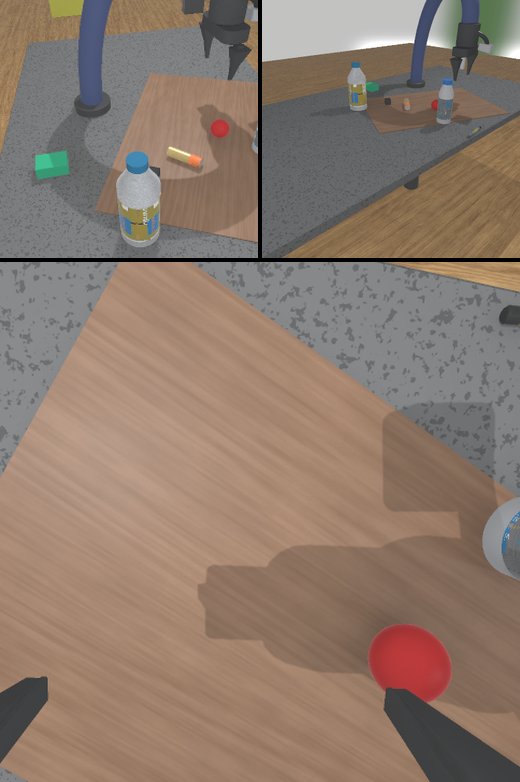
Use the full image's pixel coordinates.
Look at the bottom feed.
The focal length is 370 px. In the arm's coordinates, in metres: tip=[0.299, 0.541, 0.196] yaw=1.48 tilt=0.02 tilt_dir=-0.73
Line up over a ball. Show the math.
Ball: at (410, 661)
Going straight down, the gripper lands at: (224, 577)
Offset right in the image ≈ 0.092 m
Offset up in the image ≈ -0.027 m
Image right, in the arm's axes = (cos(yaw), sin(yaw)) = (cos(1.48), sin(1.48)) = (0.091, 0.996)
Image up, in the arm's axes = (-sin(yaw), cos(yaw)) = (-0.996, 0.091)
Move = offset right × image right + offset up × image up = 0.092 × (0.091, 0.996) + (-0.027) × (-0.996, 0.091) = (0.035, 0.089) m
New position = tip + move = (0.299, 0.541) + (0.035, 0.089) = (0.334, 0.630) m
Length of the move = √(0.035² + 0.089²) = 0.096 m
Already lined up (within 0.02 m)? 0.096 ≥ 0.02, so no
